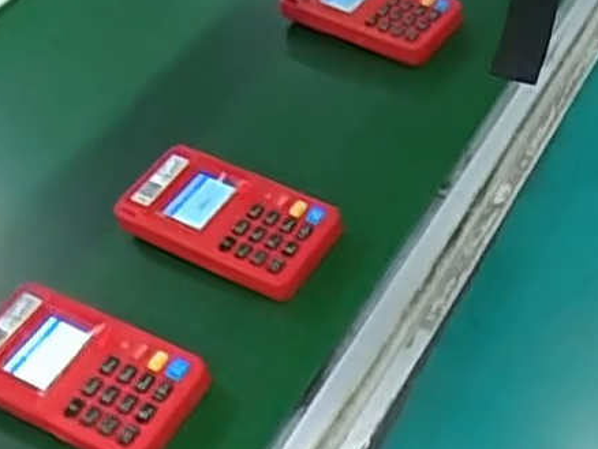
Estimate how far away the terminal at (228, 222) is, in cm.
55.4
